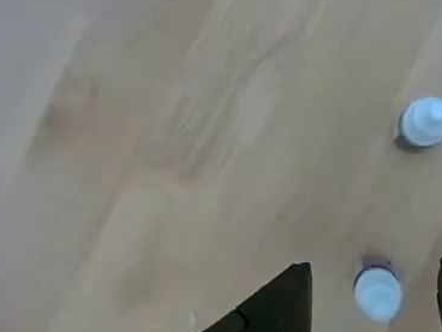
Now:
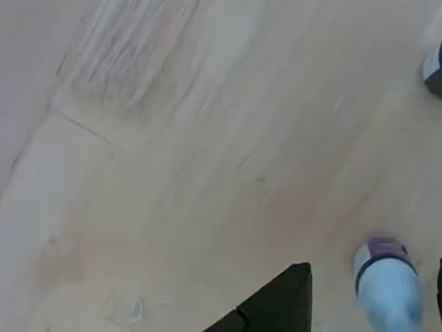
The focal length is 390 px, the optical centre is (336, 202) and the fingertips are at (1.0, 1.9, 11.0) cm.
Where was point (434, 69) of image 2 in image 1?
[397, 133]
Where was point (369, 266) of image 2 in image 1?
[362, 274]
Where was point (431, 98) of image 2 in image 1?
[399, 151]
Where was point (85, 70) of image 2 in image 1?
[155, 147]
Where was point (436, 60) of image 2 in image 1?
[399, 127]
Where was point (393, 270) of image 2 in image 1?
[379, 277]
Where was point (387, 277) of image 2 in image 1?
[375, 282]
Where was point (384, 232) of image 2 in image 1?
[373, 249]
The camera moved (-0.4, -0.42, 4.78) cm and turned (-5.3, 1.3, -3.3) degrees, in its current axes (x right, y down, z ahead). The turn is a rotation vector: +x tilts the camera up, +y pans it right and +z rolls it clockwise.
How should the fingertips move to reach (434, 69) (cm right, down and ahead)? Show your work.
Match in image 1: (397, 133)
Lens distortion: small
Corrected for the turn = (397, 133) rotated by (5.3, -1.3, 3.3) degrees = (394, 99)
Parallax in x = 394 - 434 = -40 px
Pixels from centre = 394 - 336 = 58 px
Depth = (focal length · move right - pixels from centre · move ahead) / parallax = (390 · (-0.4) - 58 · 4.78) / (-40) = (-156 - 277.24) / (-40) = -433.24 / (-40) = 10.8 cm
Right of the camera = (x - centre x) · depth / focal length = (434 - 336) · 10.8 / 390 = 2.7 cm
Down from the camera = (y - centre y) · depth / focal length = (69 - 202) · 10.8 / 390 = -3.7 cm
From the fingertips = (right, down, depth) - fingertips = (2.7, -3.7, 10.8) - (1.0, 1.9, 11.0) = (1.7, -5.6, -0.2) cm
If I closed now, would that point be between the fingertips? no
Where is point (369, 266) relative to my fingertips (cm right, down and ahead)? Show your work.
Match in image 1: (362, 274)
Lens distortion: small
Corrected for the turn = (362, 274) rotated by (5.3, -1.3, 3.3) degrees = (350, 238)
Parallax in y = 238 - 266 = -28 px
Pixels from centre = 238 - 202 = 36 px
Depth = (focal length · move down - pixels from centre · move ahead) / parallax = (390 · (-0.42) - 36 · 4.78) / (-28) = (-163.8 - 172.08) / (-28) = -335.88 / (-28) = 12.0 cm
Right of the camera = (x - centre x) · depth / focal length = (369 - 336) · 12.0 / 390 = 1.0 cm
Down from the camera = (y - centre y) · depth / focal length = (266 - 202) · 12.0 / 390 = 2.0 cm
From the fingertips = (right, down, depth) - fingertips = (1.0, 2.0, 12.0) - (1.0, 1.9, 11.0) = (0.0, 0.1, 1.0) cm
If I closed now, would that point be between the fingertips? maybe
